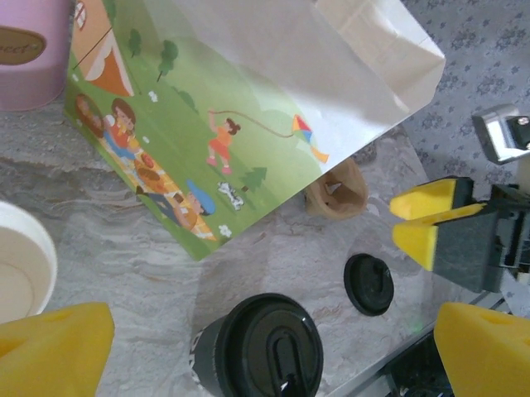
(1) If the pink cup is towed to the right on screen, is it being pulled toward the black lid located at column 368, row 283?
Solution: yes
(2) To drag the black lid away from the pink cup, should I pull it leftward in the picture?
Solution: no
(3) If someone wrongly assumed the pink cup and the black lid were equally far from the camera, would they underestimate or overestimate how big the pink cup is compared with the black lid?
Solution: overestimate
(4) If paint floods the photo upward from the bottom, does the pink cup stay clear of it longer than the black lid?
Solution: yes
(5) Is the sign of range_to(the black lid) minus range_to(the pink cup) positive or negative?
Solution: positive
